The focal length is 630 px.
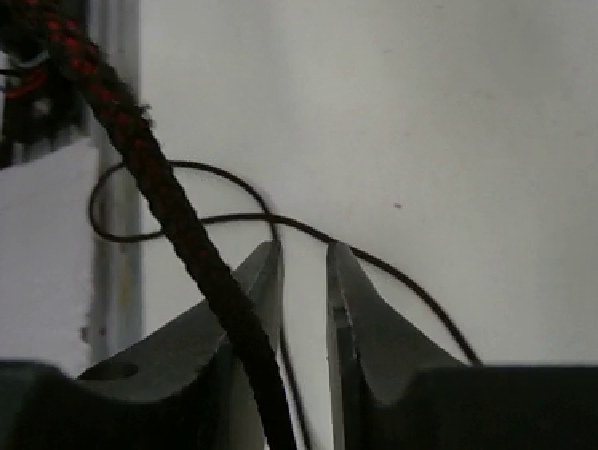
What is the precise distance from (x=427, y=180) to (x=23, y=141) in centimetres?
37.7

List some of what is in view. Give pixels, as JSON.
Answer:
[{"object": "braided cord", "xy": [123, 140]}]

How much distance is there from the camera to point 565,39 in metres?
0.350

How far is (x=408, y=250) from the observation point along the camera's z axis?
13.78 inches

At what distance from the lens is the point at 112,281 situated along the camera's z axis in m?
0.452

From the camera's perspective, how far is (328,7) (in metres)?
0.446

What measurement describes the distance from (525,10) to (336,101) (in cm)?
13.1

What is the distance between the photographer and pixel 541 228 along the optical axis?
12.57 inches

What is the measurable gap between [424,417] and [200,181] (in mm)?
418

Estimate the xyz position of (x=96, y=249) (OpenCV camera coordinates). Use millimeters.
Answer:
(-147, 17, 466)

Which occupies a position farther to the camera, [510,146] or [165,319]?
[165,319]

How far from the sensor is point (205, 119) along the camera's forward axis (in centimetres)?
46.3

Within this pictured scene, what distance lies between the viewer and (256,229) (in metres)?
0.404

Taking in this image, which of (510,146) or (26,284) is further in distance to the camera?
(26,284)

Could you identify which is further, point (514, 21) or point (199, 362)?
point (514, 21)

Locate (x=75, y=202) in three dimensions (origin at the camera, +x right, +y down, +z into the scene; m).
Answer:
(-0.173, -0.018, 0.495)

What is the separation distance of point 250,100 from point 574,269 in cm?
25.0

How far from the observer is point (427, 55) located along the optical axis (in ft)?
1.284
